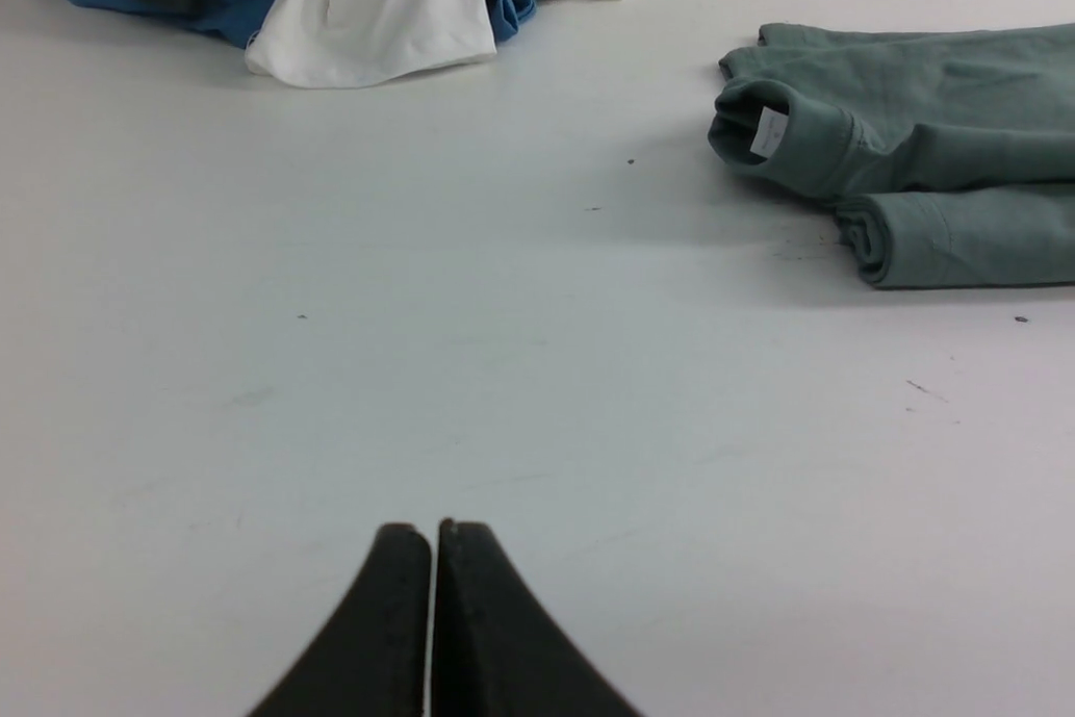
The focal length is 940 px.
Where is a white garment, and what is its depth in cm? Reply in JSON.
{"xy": [364, 26], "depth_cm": 54.5}
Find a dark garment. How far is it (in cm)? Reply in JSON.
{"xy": [929, 135], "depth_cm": 37.0}
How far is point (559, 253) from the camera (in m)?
0.397
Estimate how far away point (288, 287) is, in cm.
38.7
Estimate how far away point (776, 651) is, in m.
0.250
